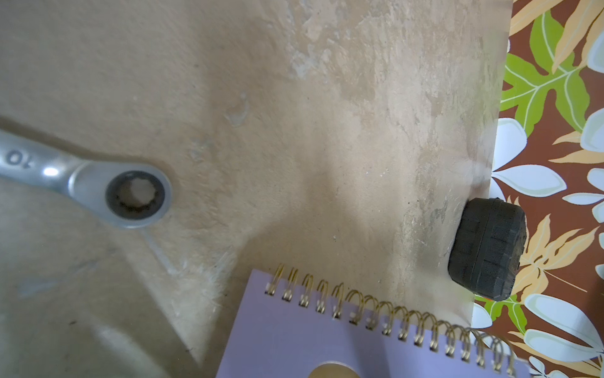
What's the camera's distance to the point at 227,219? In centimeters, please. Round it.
8 centimeters.
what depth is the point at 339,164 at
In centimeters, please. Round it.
11 centimeters.
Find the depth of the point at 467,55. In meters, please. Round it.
0.20 meters.
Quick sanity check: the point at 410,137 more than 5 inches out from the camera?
Yes.
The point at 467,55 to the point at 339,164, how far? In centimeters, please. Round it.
19 centimeters.
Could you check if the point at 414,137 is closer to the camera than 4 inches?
No.
